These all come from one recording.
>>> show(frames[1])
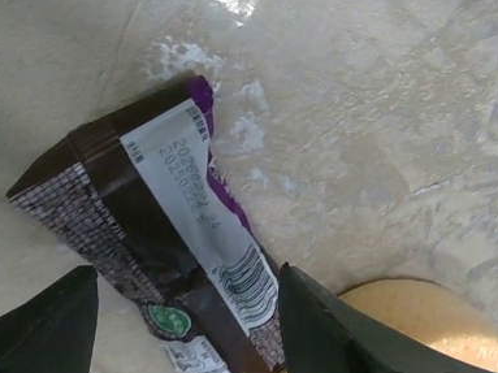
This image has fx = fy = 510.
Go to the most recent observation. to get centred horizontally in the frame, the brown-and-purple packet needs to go right.
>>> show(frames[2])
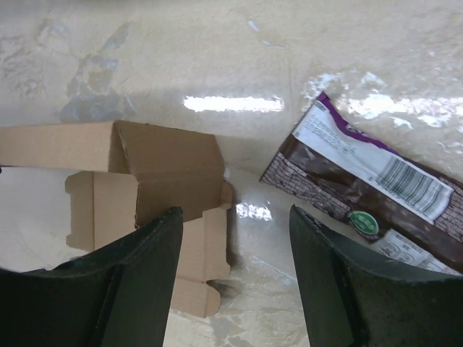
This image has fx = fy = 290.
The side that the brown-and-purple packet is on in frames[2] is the right.
